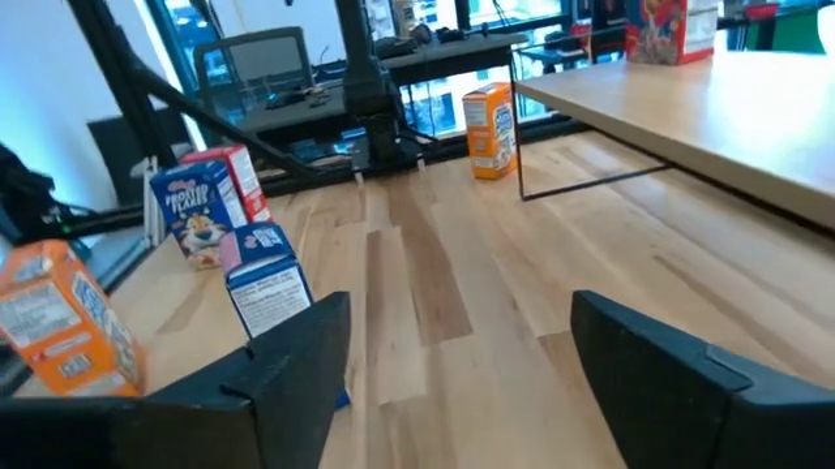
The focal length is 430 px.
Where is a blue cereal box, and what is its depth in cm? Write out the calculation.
Location: (192, 188)
Edge pixels: (168, 227), (238, 198)
Apparent size = √((238 - 168)² + (227 - 198)²) = 76 px
Actual size ≈ 8.7 cm
Depth = focal length × actual size / apparent size = 430 × 8.7 / 76 = 49.2 cm
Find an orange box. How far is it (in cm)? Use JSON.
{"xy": [68, 336], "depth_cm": 29.6}
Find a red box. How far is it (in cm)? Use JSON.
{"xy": [671, 25], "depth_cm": 38.9}
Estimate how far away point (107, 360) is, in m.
0.31
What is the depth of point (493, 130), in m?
0.59
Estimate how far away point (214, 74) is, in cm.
173.3
